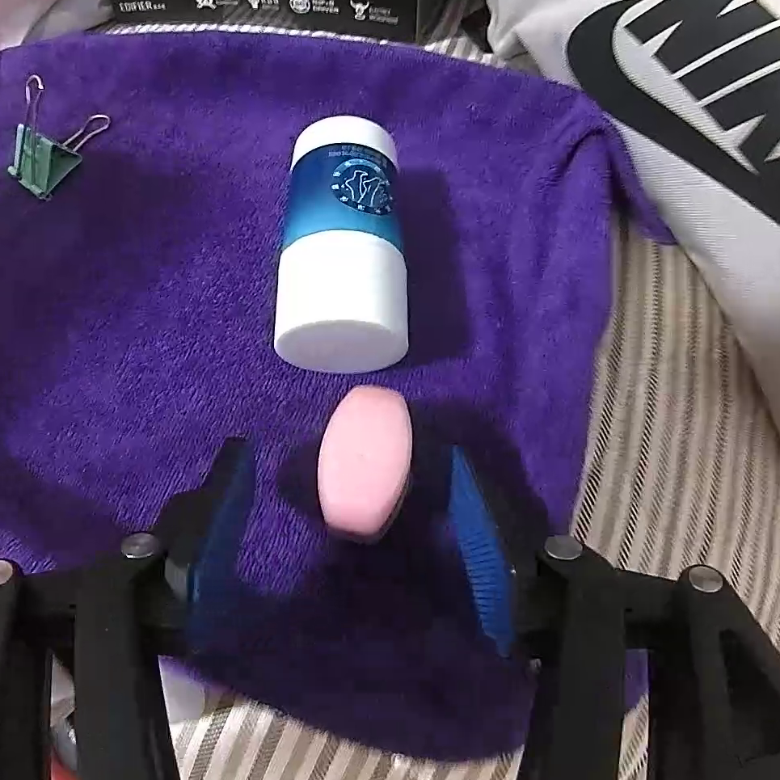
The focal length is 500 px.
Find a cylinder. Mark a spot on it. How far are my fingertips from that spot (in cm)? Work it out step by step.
Where the fingertips would meet: at (356, 461), depth ≈ 12.9 cm
Cylinder: at (342, 248), depth ≈ 12.7 cm
Forward = object depth - fingertip depth = 12.7 - 12.9 = -0.2 cm
Right of the fingertips ≈ -0.4 cm
Down from the fingertips ≈ -5.6 cm
Straight-line distance = sqrt(forward^2 + right^2 + down^2) = sqrt((-0.2)^2 + (-0.4)^2 + (-5.6)^2) = 5.6 cm
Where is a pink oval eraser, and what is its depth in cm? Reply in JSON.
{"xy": [366, 474], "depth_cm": 10.1}
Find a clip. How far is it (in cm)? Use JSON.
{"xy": [47, 163], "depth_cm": 18.2}
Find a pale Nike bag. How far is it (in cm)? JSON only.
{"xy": [746, 115], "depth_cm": 9.8}
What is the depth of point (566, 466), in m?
0.10
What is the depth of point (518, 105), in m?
0.16
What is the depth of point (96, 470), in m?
0.14
